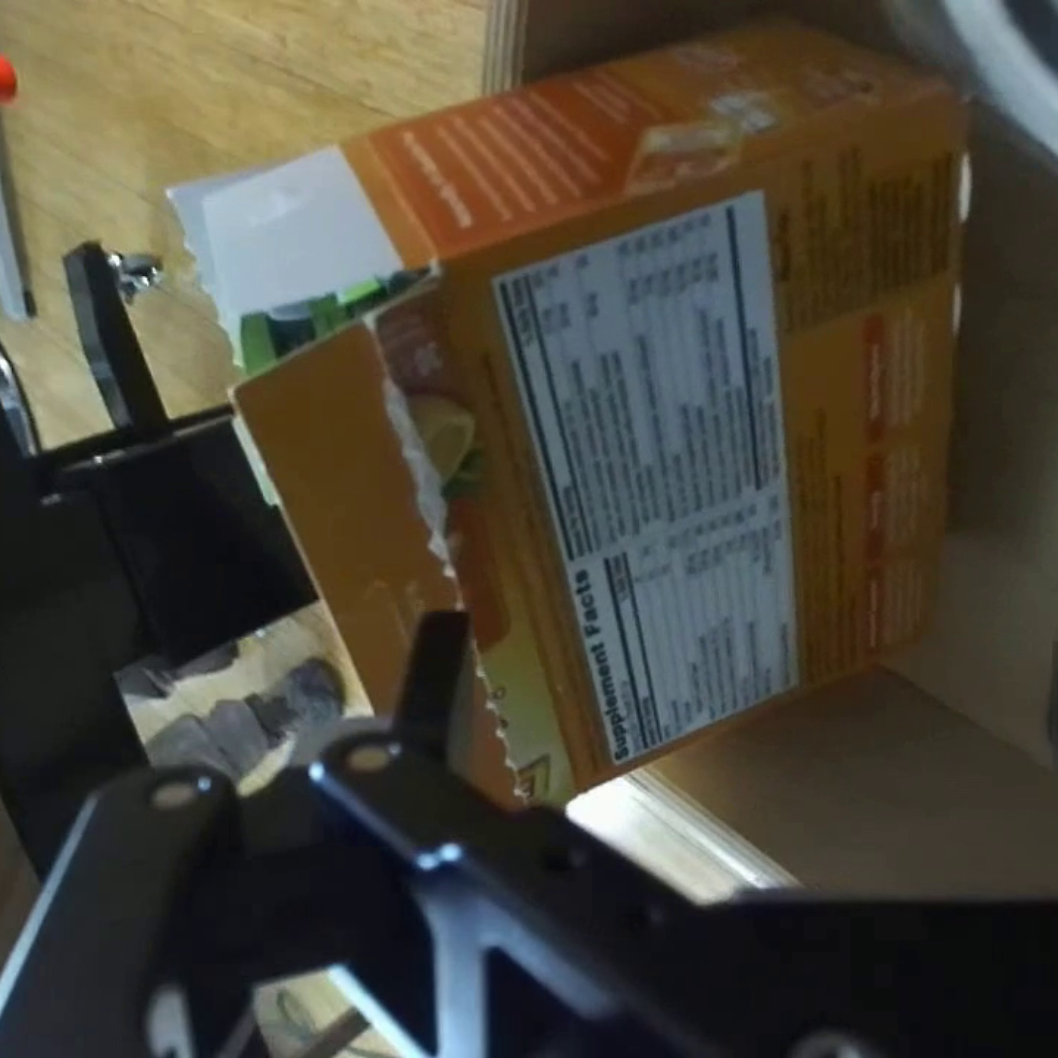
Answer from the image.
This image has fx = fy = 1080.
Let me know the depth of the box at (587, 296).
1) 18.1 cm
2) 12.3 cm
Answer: 1
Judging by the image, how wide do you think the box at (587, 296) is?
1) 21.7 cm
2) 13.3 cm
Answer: 2
